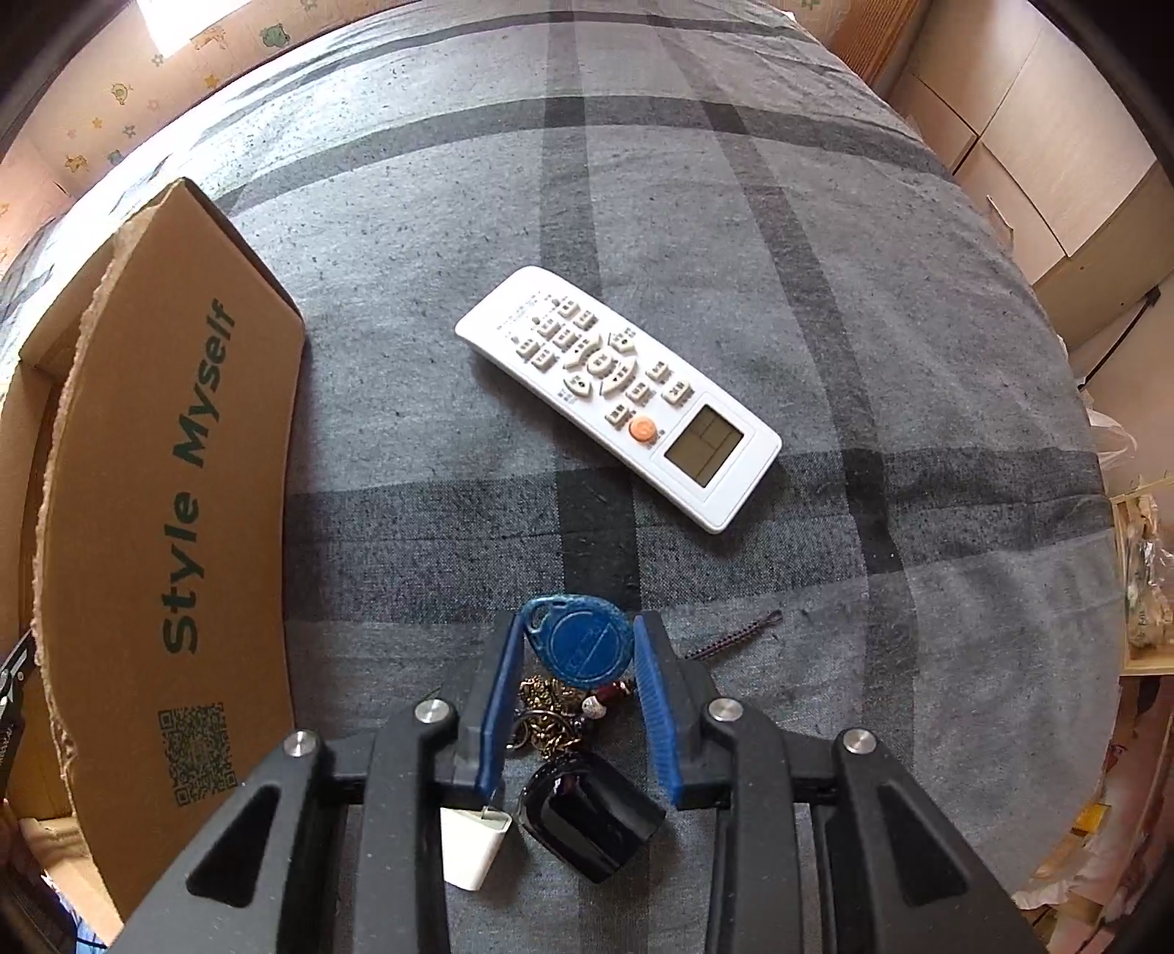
Trimming the image upward from its lower edge, which of the blue key fob or the white remote is the last to be trimmed off?
the white remote
Trimming the image upward from its lower edge, which of the white remote or the blue key fob is the first to be trimmed off?
the blue key fob
